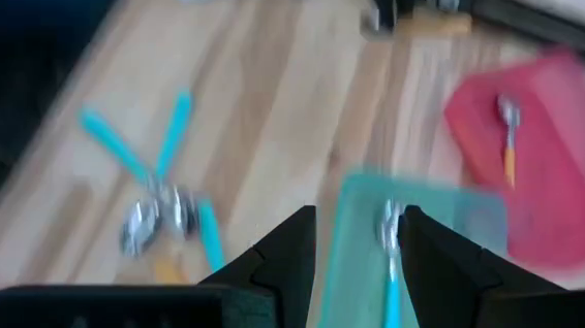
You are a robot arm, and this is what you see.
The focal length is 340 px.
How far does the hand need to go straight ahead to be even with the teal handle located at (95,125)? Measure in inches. 10.7 inches
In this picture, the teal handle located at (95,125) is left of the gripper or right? Left
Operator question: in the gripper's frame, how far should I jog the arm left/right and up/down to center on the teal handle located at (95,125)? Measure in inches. 10.8 inches left, 1.4 inches down
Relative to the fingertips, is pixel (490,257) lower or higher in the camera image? Lower
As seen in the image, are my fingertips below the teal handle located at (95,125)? Yes
